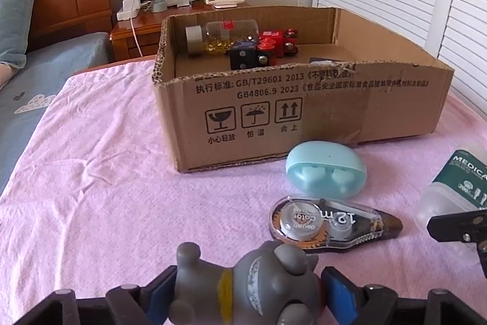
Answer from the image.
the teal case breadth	57 millimeters.
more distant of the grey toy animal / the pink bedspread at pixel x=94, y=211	The pink bedspread.
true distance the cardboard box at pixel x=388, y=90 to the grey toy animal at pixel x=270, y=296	183 millimeters.
